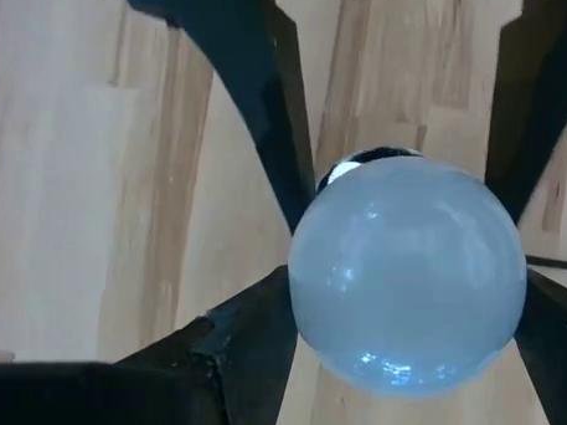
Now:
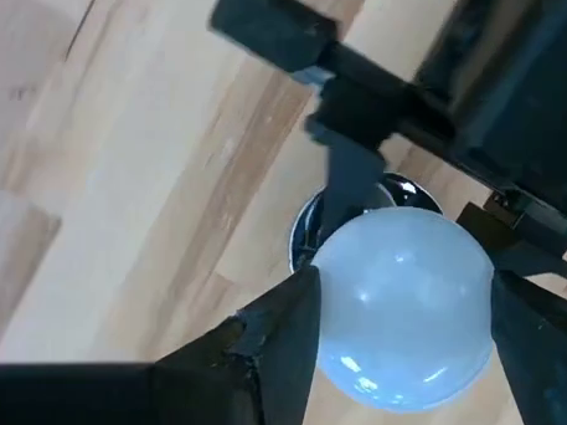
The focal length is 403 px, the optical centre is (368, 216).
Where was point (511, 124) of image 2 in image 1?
moved
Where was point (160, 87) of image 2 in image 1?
[63, 191]
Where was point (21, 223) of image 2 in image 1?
out of view
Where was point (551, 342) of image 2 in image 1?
on the gripper
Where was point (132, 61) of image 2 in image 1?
[29, 178]
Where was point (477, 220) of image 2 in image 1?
moved
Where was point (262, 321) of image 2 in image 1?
on the gripper
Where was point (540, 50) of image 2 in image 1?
moved
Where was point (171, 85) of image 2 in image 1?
[72, 185]
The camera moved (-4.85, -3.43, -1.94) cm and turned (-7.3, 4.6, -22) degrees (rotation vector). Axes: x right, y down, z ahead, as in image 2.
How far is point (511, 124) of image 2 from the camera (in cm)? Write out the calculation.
Match in image 1: it moved, so can't triangulate
Depth by eye ≈ 8.4 cm
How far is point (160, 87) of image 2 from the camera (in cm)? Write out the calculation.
Match in image 1: (63, 191)
Lens distortion: small
Without the rotation = (63, 191) rotated by (7.3, -4.6, 22) degrees = (43, 5)
Shift in x = 43 − 160 = -117 px
Pixels from centre = 43 − 368 = -325 px
Depth = (focal length × move right − pixels from centre × move ahead) ÷ shift = (403 × (-4.85) − (-325) × (-1.94)) ÷ (-117) = (-1954.55 − 630.5) ÷ (-117) = -2585.05 ÷ (-117) = 22.1 cm
